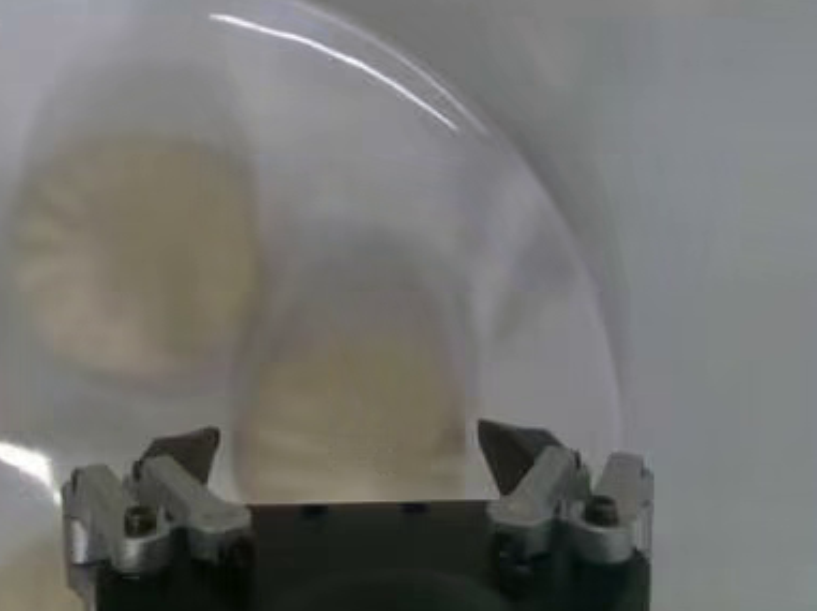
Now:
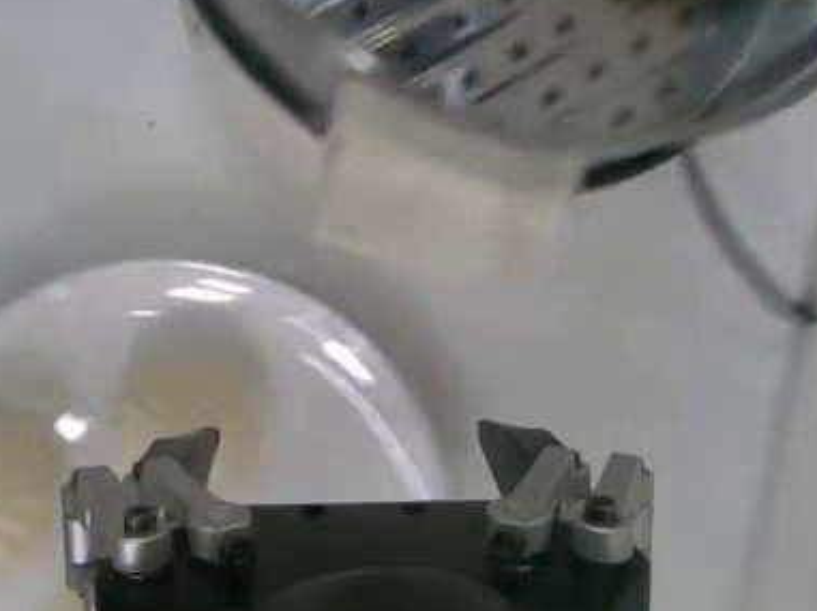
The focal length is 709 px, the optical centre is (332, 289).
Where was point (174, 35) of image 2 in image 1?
out of view
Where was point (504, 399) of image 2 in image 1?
[632, 134]
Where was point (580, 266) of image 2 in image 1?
out of view
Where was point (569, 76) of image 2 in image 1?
out of view
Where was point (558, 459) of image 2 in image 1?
on the gripper
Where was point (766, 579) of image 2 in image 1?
out of view
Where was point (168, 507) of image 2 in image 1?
on the gripper
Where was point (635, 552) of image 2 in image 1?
on the gripper
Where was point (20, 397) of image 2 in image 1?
out of view
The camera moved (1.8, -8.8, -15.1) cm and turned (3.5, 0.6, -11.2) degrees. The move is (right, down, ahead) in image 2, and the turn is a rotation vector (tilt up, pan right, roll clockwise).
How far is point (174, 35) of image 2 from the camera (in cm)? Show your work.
Same point in image 1: out of view, so can't triangulate
Depth: about 42.3 cm
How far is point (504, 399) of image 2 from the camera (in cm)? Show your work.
Same point in image 1: (632, 134)
Lens distortion: small
With the camera's turn undone = (632, 134) rotated by (-3.5, -0.6, 11.2) degrees = (641, 239)
Parallax in y = 239 - 399 = -160 px
Pixels from centre = 239 - 289 = -50 px
Depth = (focal length * move down - pixels from centre * move ahead) / parallax = (709 * (-8.8) - (-50) * (-15.1)) / (-160) = (-6239.2 - 755) / (-160) = -6994.2 / (-160) = 43.7 cm
